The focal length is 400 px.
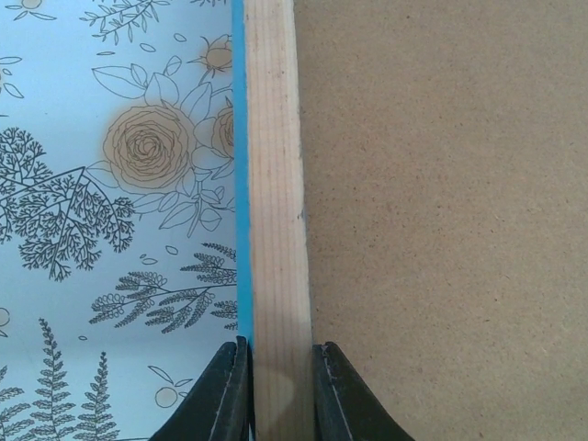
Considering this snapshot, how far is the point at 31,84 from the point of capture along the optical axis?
6.58 inches

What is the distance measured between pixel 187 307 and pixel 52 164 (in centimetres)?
8.4

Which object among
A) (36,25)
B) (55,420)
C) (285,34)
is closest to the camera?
(285,34)

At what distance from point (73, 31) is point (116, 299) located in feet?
0.401

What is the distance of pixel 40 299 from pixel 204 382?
0.120m

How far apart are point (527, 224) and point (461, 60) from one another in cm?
7.3

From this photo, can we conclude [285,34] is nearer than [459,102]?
Yes

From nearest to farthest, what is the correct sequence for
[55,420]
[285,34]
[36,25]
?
[285,34], [55,420], [36,25]

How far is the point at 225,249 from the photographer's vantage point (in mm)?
168

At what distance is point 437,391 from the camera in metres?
0.144

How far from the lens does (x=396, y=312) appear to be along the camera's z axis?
0.469 ft

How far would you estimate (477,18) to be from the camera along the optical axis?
178 mm

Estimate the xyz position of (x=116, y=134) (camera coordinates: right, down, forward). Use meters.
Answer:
(-0.078, -0.037, 0.169)

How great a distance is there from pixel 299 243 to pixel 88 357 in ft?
0.379

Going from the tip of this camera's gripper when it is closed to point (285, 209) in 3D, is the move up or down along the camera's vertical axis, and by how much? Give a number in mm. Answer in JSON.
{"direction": "up", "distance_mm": 37}

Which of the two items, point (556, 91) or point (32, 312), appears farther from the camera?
point (556, 91)

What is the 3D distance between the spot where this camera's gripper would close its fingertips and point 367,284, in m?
0.056

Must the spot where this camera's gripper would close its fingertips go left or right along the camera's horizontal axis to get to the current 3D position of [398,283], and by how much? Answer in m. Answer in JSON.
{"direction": "right", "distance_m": 0.041}

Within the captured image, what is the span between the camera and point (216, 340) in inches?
6.34

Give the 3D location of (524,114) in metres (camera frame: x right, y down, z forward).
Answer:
(0.097, -0.045, 0.172)

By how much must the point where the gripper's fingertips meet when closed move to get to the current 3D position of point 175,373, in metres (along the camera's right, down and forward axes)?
(-0.044, 0.027, 0.061)

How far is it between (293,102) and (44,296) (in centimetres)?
13.0

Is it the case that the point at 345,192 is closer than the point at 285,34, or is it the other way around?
the point at 285,34

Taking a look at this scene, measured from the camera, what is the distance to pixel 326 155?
148 mm

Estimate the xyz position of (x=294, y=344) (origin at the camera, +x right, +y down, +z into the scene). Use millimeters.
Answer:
(0, 26, 84)

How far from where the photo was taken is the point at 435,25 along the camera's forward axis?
17.1 cm

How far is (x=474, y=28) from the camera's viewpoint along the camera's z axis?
0.573 ft
